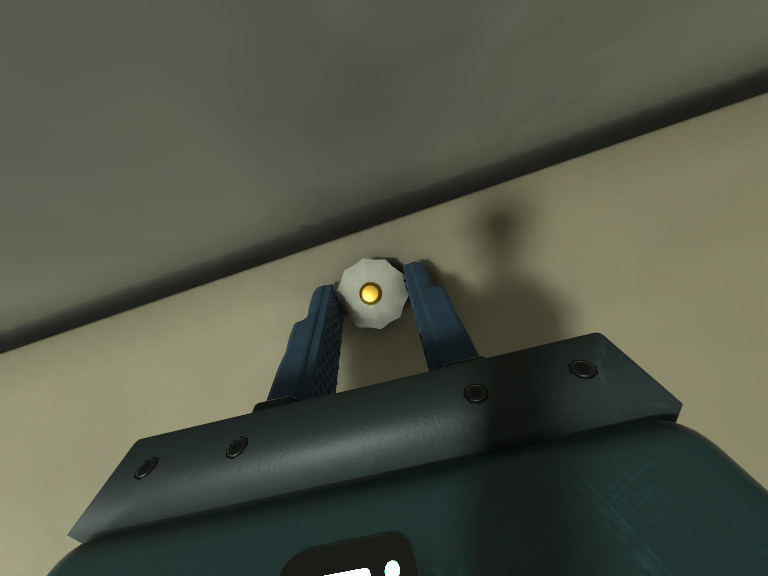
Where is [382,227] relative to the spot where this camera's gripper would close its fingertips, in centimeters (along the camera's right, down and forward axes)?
(0.5, -3.6, 1.3)

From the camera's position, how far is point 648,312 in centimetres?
15.4

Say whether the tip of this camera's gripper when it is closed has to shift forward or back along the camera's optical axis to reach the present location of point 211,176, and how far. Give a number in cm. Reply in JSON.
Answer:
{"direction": "back", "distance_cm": 5.9}

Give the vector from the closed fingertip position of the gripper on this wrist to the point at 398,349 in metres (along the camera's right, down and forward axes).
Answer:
(0.014, 0.033, 0.011)

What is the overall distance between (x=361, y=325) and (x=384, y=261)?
0.113 feet

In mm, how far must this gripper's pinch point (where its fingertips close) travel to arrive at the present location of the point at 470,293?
55

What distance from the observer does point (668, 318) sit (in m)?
0.153

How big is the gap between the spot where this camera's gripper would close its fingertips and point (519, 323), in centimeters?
8.3

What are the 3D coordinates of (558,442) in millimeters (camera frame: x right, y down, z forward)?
(28, 25, 46)

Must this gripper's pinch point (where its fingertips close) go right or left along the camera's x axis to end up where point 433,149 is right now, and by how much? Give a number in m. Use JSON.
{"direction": "right", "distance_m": 0.027}

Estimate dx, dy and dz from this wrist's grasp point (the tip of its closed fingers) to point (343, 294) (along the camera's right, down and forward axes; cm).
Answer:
(-1.4, 0.2, -0.6)

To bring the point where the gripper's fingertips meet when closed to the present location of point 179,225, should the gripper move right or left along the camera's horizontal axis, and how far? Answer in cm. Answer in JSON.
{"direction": "left", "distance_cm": 7.7}

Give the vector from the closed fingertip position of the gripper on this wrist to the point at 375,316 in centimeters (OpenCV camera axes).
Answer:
(0.2, 1.3, -0.8)

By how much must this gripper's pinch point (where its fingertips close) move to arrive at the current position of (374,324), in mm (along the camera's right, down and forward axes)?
(1, 17, -6)

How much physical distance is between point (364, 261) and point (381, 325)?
0.110 ft

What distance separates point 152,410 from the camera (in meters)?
0.174

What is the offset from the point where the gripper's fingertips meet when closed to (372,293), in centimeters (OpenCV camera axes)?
(0.1, 0.1, -1.2)

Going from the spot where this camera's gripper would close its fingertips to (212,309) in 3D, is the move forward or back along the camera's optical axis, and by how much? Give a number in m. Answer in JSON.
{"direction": "forward", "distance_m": 0.020}

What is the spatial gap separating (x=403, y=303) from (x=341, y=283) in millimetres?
33

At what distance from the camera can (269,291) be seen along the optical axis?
6.69 inches
